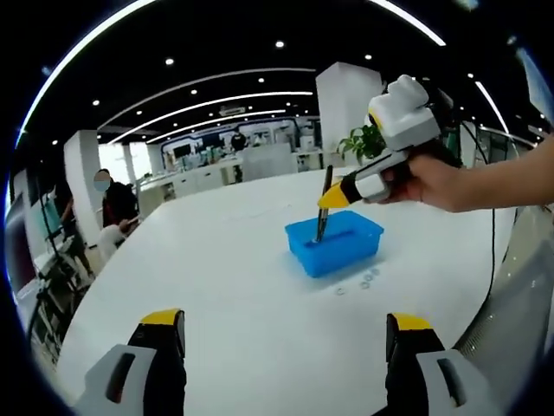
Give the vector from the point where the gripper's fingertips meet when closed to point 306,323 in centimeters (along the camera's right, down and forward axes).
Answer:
(2.4, 8.0, 11.1)

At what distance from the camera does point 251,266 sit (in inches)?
14.06

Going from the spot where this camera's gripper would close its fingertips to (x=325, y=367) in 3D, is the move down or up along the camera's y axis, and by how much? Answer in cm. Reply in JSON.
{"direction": "down", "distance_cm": 11.0}

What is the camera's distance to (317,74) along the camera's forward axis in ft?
9.173

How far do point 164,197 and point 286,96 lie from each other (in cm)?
419.9

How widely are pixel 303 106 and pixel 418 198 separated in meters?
5.582

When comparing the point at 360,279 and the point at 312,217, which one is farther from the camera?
the point at 312,217

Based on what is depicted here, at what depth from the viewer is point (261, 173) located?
5.709 feet

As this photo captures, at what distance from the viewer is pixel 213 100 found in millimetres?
3466

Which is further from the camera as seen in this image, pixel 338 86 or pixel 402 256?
pixel 338 86

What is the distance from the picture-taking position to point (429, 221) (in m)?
0.428

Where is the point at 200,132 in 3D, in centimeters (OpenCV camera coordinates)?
(-252.2, -266.6, 441.0)

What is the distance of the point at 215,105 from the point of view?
160.77 inches

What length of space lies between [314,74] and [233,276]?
4.292 m

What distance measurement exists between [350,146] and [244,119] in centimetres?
492.0

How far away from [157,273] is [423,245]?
2.064ft

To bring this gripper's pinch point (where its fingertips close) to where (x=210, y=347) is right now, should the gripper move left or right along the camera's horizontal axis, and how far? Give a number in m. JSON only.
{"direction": "left", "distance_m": 0.109}

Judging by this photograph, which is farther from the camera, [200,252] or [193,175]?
[193,175]

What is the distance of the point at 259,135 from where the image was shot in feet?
15.376

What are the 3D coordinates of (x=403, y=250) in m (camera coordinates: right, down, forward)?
(0.254, 0.057, 0.338)

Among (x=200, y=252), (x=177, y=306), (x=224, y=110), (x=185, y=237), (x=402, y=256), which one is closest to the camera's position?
(x=177, y=306)

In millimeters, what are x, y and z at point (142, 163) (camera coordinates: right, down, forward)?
(-4271, -1786, 3929)

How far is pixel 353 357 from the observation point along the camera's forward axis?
16.7 cm

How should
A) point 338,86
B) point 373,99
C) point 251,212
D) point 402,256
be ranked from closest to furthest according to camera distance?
point 373,99 → point 402,256 → point 251,212 → point 338,86

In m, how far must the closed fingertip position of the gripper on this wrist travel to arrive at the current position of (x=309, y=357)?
0.123

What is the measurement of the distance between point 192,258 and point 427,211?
0.726 m

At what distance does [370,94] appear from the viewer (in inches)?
93.69
